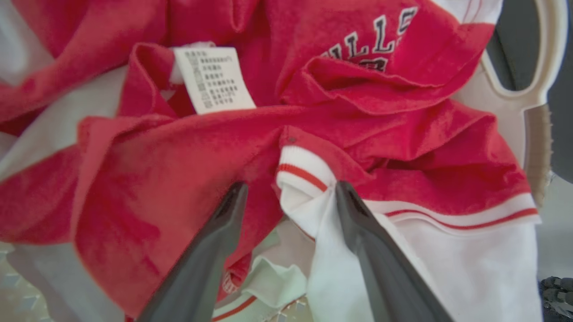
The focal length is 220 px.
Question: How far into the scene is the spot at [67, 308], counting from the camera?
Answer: 0.107 meters

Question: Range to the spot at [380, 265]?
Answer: 0.067 meters

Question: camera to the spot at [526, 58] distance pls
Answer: 0.260 meters

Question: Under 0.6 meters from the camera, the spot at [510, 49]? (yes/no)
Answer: Yes

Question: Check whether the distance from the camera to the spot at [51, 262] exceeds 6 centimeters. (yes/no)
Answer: Yes

